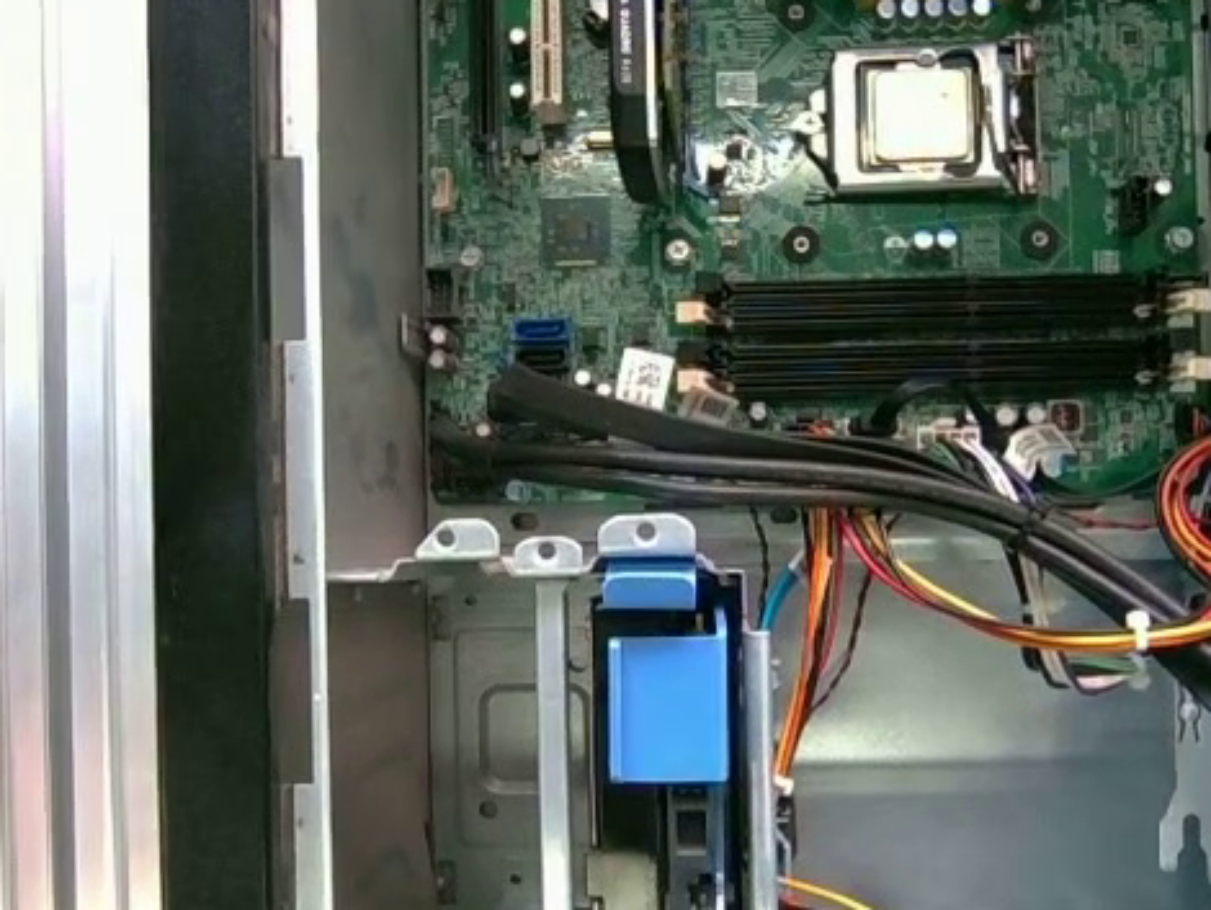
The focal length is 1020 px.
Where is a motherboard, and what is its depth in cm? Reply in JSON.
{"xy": [872, 184], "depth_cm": 31.8}
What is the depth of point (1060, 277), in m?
0.32
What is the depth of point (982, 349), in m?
0.31
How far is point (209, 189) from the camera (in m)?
0.17
